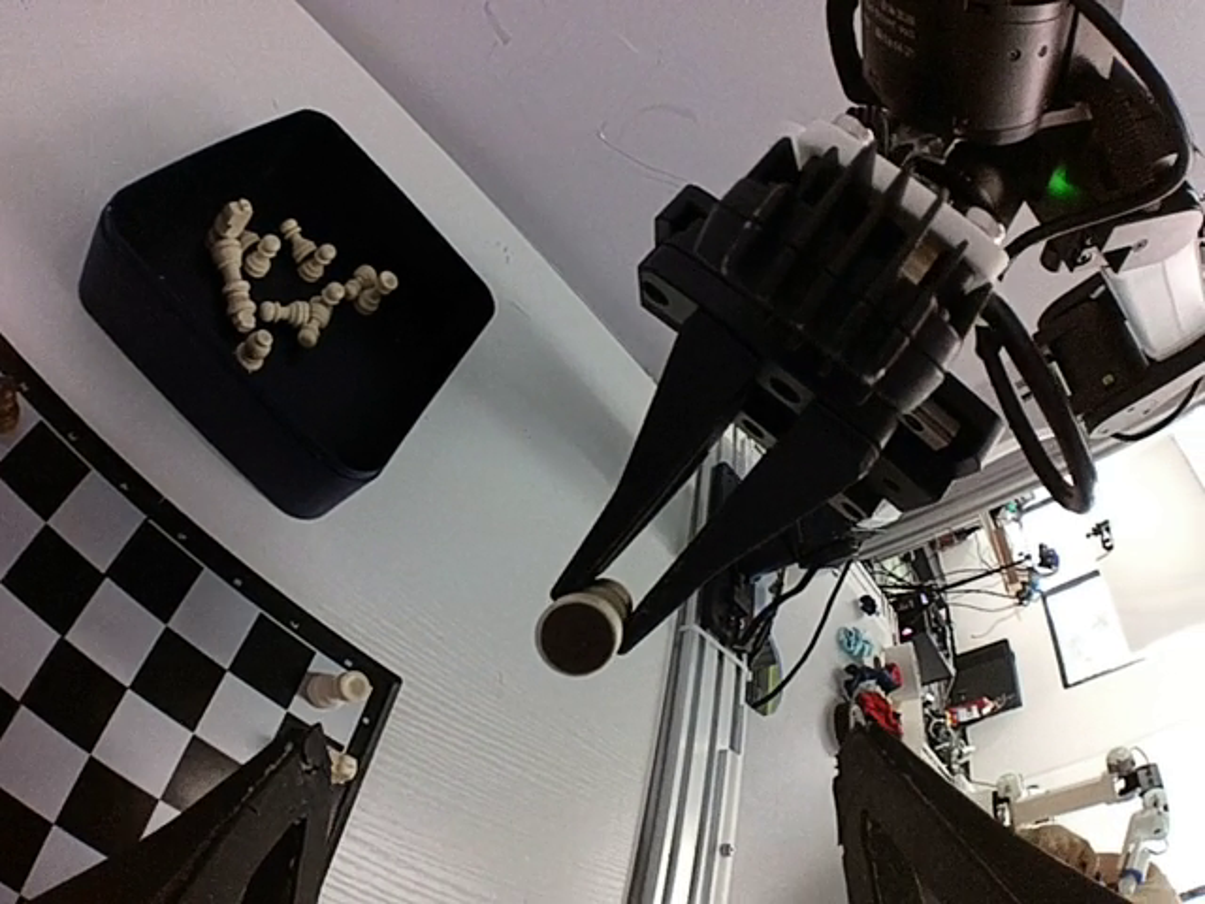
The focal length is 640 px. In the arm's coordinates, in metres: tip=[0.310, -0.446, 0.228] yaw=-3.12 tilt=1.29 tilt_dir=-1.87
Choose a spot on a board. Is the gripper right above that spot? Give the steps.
Board: pixel (157, 663)
Going straight down, the gripper lands at: (208, 796)
Gap right in the picture ≈ -0.037 m
Gap up in the picture ≈ 0.044 m
Picture right, in the arm's axes = (cos(yaw), sin(yaw)) = (cos(-3.12), sin(-3.12)) = (-1.000, -0.022)
Picture up, in the arm's axes = (-sin(yaw), cos(yaw)) = (0.022, -1.000)
Move = gap right × picture right + gap up × picture up = -0.037 × (-1.000, -0.022) + 0.044 × (0.022, -1.000) = (0.038, -0.043) m
Goal = tip + move = (0.310, -0.446) + (0.038, -0.043) = (0.348, -0.489) m
Length of the move = √(0.038² + (-0.043)²) = 0.057 m
Lined up (within 0.02 m)? 0.057 ≥ 0.02, so no
